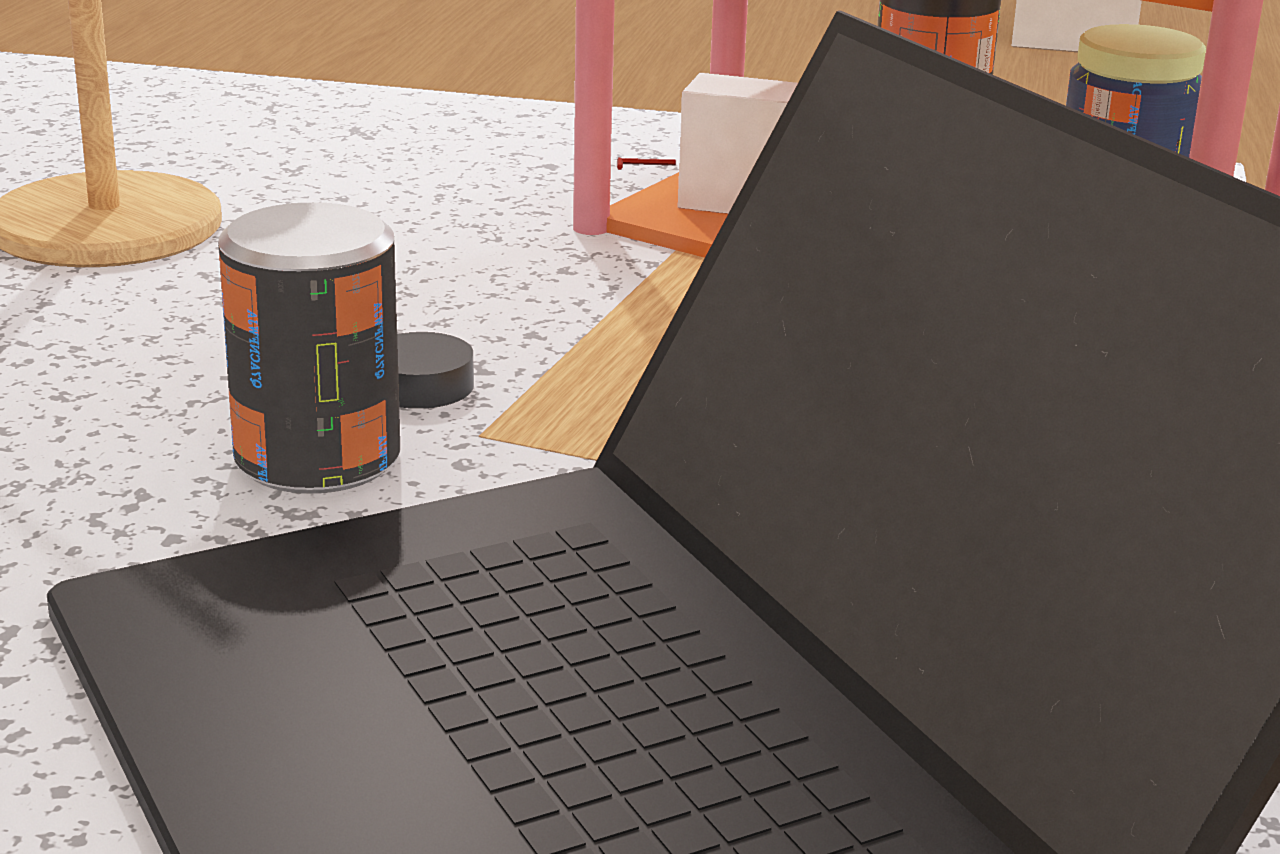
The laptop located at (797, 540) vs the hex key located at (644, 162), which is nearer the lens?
The laptop is nearer the lens.
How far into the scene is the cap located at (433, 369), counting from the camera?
It's roughly 36.6 inches from the lens.
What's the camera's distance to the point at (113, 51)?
Roughly 162.0 inches from the viewpoint.
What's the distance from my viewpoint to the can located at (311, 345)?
About 32.2 inches.
